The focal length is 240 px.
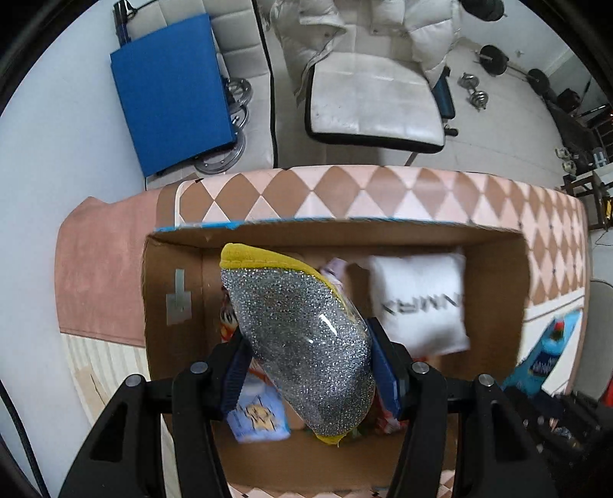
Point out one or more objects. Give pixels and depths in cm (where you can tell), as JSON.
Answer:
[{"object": "white pillow", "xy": [422, 303], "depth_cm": 19.7}, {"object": "open cardboard box", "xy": [172, 268], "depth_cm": 20.0}, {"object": "white jacket", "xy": [429, 32]}]

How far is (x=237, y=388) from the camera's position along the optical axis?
7.9cm

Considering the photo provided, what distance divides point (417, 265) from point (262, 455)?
0.898 feet

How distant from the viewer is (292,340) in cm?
9.4

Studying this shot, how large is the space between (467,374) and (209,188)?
408mm

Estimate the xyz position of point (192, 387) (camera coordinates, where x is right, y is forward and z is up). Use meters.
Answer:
(-0.038, 0.062, -0.042)

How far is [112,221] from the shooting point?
273 millimetres

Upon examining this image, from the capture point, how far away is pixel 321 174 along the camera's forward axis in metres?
0.267

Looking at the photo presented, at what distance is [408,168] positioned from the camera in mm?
266

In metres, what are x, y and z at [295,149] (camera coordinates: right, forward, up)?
(-0.056, 0.978, 0.495)

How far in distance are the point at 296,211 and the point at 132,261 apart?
24.8 cm

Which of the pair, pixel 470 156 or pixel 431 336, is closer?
pixel 431 336

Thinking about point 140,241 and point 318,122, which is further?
point 318,122

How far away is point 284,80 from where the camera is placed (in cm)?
77.1

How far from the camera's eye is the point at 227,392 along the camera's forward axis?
0.225 ft

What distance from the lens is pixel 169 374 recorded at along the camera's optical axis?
0.179 metres

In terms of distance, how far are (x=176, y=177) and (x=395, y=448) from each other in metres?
0.783

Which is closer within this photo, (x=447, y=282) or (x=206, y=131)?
(x=447, y=282)
